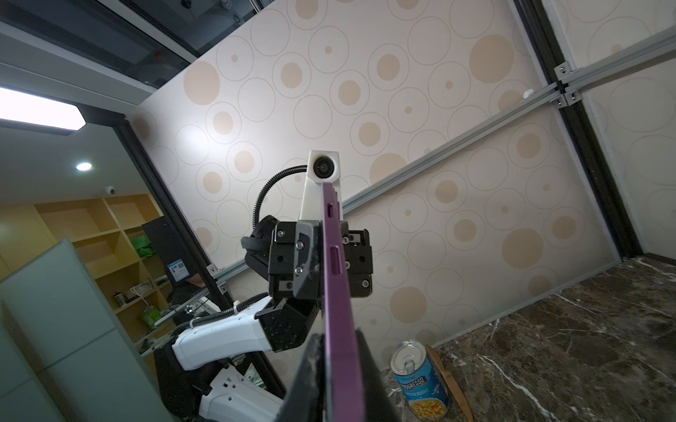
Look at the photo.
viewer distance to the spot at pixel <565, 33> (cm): 51.7
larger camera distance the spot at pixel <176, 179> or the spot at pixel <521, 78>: spot at pixel <176, 179>
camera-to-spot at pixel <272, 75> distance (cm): 62.7
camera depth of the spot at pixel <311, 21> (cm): 60.4
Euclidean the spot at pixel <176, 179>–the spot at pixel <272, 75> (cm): 39.3
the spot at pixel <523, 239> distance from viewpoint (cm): 62.8
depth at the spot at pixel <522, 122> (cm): 59.2
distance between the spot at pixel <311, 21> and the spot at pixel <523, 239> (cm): 77.0
